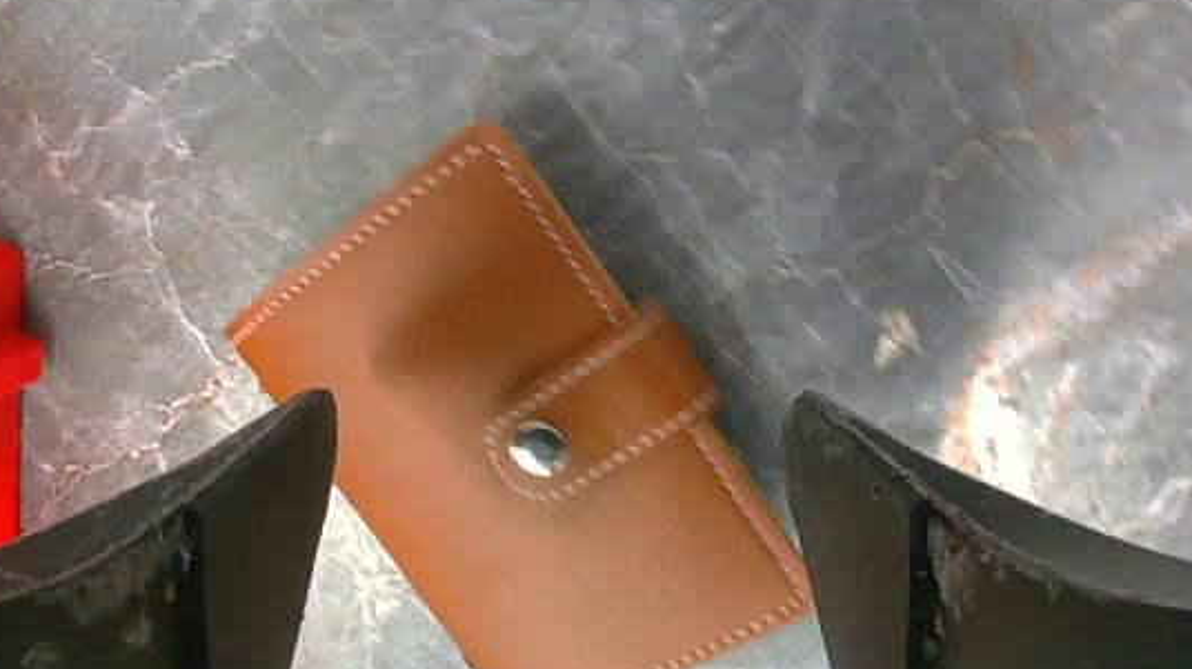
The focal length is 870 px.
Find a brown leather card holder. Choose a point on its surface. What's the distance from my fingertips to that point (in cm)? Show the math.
Where the fingertips would meet: at (555, 410), depth ≈ 14.9 cm
Brown leather card holder: at (539, 465), depth ≈ 15.9 cm
Forward = object depth - fingertip depth = 15.9 - 14.9 = 1.0 cm
Right of the fingertips ≈ -0.3 cm
Down from the fingertips ≈ 1.1 cm
Distance = √(forward² + right² + down²) = √(1.0² + (-0.3)² + 1.1²) = 1.5 cm
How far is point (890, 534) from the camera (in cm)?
10.1
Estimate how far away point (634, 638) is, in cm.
16.6
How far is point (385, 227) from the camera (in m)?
0.158
